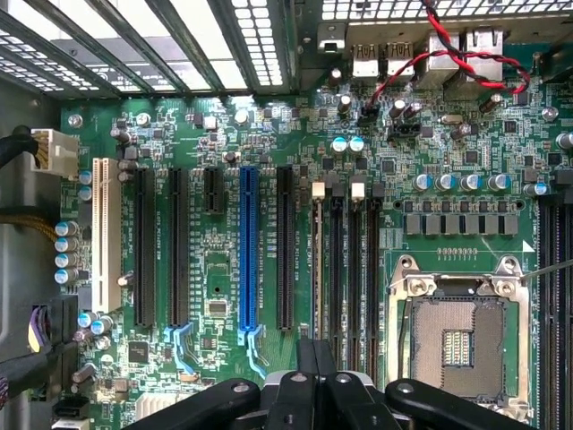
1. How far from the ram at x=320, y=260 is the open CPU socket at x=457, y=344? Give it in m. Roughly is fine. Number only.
0.09
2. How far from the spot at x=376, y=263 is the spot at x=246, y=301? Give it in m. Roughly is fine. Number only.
0.08
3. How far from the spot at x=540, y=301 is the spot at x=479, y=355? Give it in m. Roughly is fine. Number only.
0.04
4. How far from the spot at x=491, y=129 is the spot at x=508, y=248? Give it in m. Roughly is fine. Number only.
0.07
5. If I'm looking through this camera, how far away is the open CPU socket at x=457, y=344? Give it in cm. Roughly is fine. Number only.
19
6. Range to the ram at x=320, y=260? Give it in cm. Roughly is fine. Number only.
20
